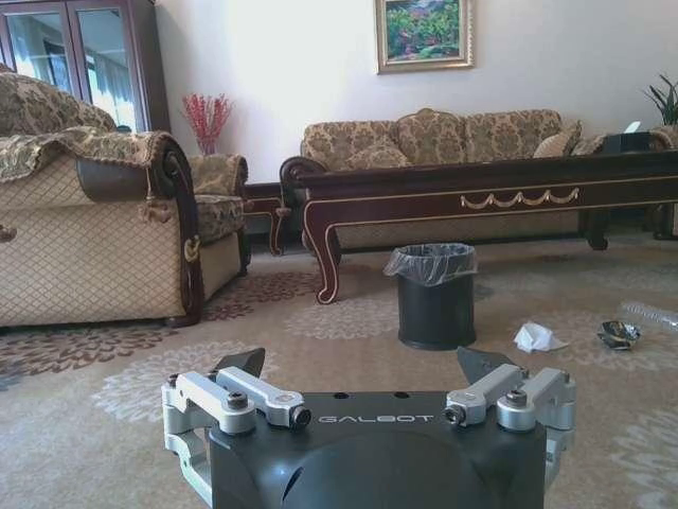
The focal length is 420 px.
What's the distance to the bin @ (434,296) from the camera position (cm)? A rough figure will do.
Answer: 111
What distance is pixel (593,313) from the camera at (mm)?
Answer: 1326
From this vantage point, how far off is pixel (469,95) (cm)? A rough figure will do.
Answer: 351
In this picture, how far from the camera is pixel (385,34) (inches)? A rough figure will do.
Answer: 134
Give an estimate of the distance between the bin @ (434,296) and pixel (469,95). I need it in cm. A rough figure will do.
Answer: 295
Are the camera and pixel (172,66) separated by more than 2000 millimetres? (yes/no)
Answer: yes
